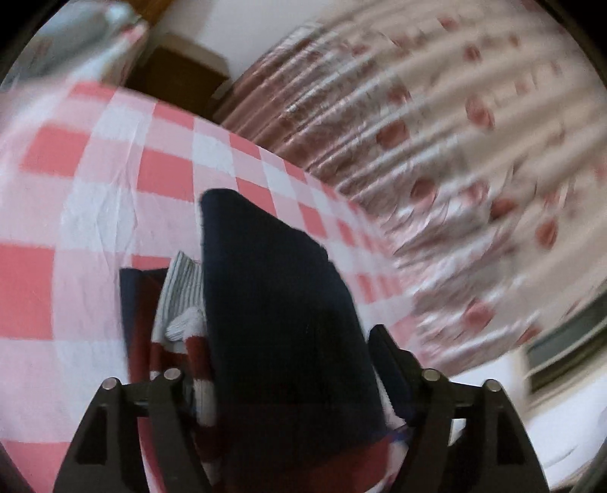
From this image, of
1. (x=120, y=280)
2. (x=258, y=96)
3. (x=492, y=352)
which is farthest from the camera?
(x=258, y=96)

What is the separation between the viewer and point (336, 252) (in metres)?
0.317

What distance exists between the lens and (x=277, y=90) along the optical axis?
91.2cm

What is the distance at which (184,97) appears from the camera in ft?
2.963

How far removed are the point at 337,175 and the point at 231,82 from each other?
3.649ft

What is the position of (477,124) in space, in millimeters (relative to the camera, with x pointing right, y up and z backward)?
(534, 424, -460)

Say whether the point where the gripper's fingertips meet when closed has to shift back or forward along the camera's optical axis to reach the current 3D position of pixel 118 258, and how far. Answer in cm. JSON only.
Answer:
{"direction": "back", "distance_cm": 2.5}

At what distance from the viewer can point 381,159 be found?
685 mm

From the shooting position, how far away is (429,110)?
1.772 ft

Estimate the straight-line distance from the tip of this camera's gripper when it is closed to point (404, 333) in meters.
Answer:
0.366

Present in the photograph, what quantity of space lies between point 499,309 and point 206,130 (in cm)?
76.0

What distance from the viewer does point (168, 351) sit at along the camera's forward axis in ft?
0.318

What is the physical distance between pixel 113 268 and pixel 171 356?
0.061 m

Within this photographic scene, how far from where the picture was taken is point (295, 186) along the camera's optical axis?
0.313 metres

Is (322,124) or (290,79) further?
(290,79)

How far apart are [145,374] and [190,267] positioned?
0.228 feet

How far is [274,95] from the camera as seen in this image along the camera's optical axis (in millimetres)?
921

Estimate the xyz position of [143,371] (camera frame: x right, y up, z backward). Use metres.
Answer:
(-0.076, -0.052, -0.085)

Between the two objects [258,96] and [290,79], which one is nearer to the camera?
[290,79]

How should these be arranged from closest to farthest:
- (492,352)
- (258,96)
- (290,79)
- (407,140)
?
1. (492,352)
2. (407,140)
3. (290,79)
4. (258,96)

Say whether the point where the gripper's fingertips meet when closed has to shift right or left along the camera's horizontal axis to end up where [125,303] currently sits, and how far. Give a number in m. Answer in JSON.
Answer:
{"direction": "left", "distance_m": 0.093}

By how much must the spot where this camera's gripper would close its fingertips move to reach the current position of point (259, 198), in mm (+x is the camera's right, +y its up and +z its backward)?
(-44, 104, -106)

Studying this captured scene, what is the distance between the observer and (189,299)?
121mm

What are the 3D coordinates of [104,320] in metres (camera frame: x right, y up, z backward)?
(-0.103, -0.029, -0.087)

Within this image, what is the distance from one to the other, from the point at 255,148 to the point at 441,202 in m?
0.561

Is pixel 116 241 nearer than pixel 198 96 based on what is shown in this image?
Yes

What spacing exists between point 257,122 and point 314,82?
1.141 feet
